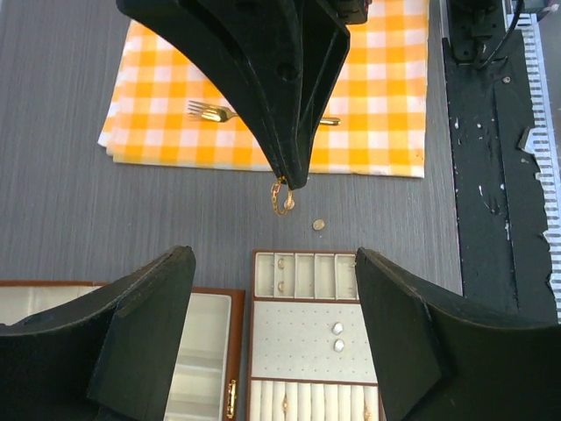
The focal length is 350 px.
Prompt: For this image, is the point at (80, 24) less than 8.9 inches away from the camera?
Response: no

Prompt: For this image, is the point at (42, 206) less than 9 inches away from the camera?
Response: no

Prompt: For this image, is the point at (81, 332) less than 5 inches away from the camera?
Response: yes

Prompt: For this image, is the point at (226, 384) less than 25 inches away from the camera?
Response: yes

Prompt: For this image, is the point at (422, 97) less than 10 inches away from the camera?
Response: no

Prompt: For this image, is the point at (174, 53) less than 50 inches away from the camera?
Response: yes

